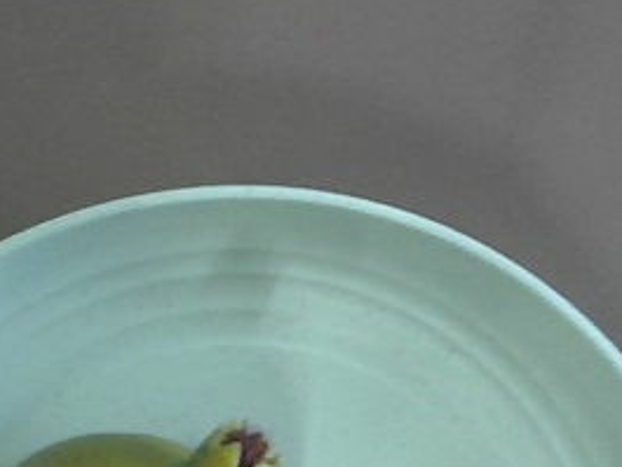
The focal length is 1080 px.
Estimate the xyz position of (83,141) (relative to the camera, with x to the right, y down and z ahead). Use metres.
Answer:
(-0.055, -0.022, 0.258)

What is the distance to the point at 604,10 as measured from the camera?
267mm

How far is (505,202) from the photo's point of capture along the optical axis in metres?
0.27

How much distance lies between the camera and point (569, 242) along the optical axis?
10.74 inches

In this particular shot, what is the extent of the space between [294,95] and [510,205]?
0.197ft

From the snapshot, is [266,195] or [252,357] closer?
[266,195]

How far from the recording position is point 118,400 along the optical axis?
260 millimetres

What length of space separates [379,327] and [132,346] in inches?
2.29

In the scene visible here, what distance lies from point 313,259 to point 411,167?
35mm

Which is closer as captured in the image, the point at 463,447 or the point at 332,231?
the point at 332,231

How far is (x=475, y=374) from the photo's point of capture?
262mm

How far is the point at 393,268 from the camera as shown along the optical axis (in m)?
0.25

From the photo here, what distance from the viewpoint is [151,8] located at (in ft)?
0.84

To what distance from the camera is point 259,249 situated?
0.823 feet

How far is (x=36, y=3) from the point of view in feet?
0.83

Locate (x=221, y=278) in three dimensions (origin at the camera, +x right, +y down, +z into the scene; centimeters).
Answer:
(-2.1, 1.0, 25.6)

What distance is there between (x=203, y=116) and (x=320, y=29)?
0.04 m

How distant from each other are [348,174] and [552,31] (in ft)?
0.20

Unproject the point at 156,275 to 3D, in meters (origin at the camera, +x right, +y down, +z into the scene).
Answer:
(-0.036, 0.010, 0.252)

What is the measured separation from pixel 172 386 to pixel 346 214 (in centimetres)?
6.0
